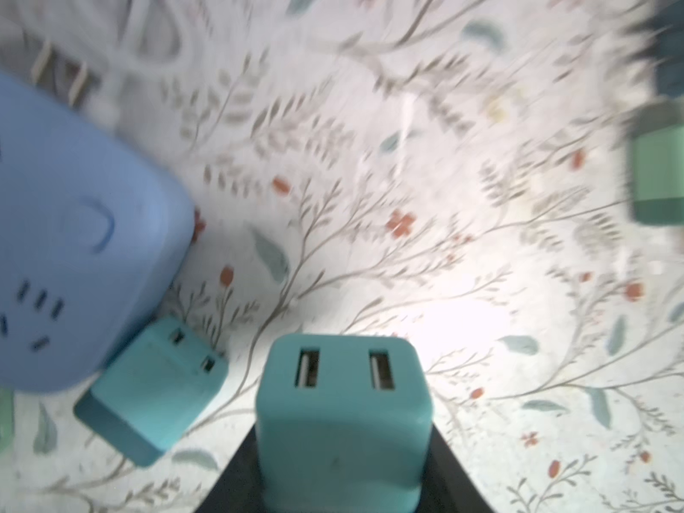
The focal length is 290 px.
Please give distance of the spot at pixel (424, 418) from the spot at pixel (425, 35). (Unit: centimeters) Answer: That's roughly 15.6 cm.
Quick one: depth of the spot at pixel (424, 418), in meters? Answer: 0.062 m.
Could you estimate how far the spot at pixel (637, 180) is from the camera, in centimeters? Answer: 15.5 cm, roughly.
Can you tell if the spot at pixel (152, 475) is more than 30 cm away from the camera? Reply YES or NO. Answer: NO.
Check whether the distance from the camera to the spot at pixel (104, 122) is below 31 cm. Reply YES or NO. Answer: YES.
